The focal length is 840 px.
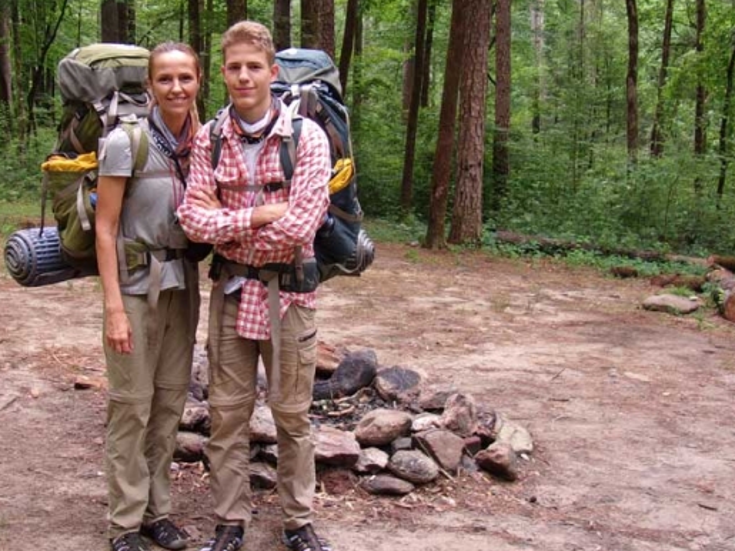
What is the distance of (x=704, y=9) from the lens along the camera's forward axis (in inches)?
892

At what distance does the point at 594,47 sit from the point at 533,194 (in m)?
12.2

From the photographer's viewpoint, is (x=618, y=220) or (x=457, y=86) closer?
(x=457, y=86)

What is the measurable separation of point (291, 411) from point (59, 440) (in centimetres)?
199

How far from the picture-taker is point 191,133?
3.53 meters

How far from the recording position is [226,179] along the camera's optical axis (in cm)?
329

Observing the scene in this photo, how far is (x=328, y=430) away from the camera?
467cm

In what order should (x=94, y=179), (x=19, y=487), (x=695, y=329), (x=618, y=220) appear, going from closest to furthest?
(x=94, y=179) → (x=19, y=487) → (x=695, y=329) → (x=618, y=220)

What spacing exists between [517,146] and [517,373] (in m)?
13.5

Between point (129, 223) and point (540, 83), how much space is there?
30.4m

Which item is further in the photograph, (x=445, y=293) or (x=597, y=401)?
(x=445, y=293)

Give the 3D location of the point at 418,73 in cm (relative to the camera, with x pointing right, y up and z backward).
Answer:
(109, 432, -1792)

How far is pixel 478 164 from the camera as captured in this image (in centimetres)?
1440

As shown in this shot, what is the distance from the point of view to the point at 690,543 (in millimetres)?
3989

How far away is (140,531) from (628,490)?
8.54ft

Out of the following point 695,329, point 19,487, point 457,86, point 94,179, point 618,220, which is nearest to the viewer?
point 94,179

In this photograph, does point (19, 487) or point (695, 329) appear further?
point (695, 329)

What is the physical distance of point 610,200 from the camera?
18.4m

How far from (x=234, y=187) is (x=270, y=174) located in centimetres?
16

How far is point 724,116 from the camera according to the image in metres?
20.9

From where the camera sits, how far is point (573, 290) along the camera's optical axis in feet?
37.6

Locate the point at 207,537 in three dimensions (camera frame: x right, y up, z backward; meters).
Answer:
(-0.71, -1.16, -3.71)

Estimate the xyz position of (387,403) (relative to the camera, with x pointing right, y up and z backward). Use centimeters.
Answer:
(12, -82, -540)
